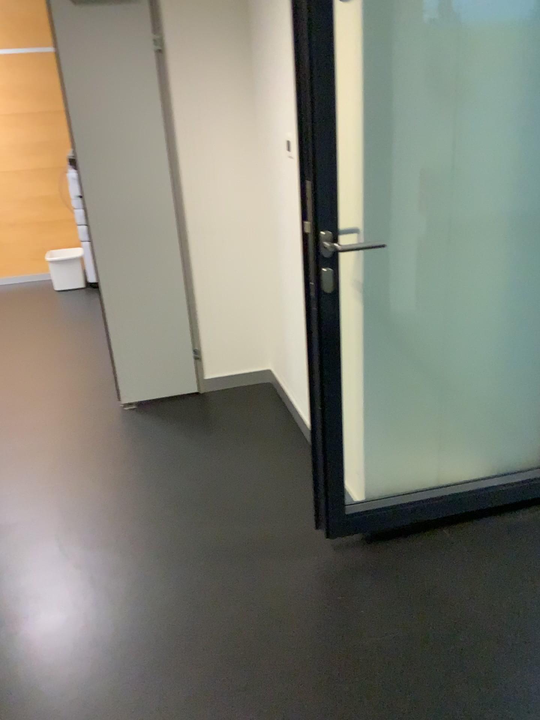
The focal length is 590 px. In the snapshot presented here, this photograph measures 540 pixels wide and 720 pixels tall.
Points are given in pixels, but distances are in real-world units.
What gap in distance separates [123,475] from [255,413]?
2.43ft

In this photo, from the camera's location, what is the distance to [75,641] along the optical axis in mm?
1732

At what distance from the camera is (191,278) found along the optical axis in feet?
10.2

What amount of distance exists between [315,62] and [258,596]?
151cm

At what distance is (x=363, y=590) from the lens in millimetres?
1810

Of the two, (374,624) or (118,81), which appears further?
(118,81)

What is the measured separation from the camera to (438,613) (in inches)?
67.1

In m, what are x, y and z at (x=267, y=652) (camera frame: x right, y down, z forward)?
(0.00, 0.83, 1.64)

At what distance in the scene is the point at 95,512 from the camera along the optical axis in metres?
2.31

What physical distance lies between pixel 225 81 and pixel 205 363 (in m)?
1.44

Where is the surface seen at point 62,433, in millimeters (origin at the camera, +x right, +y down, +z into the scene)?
(-1030, 403, 2961)

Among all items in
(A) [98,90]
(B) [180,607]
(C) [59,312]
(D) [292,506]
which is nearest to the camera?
(B) [180,607]

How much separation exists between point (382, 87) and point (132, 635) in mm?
1698

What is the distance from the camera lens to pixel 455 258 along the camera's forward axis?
1850 millimetres

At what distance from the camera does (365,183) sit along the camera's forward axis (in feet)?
5.54

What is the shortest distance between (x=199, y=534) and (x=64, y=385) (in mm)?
1746

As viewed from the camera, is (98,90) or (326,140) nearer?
(326,140)

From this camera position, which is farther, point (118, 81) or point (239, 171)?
point (239, 171)

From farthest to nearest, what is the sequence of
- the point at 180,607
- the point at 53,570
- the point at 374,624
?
the point at 53,570 → the point at 180,607 → the point at 374,624

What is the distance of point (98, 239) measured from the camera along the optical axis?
290cm

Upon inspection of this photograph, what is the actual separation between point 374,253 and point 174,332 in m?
1.66

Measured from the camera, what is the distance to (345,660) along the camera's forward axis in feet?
5.23

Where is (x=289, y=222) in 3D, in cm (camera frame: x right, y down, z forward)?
(9, -55, 252)
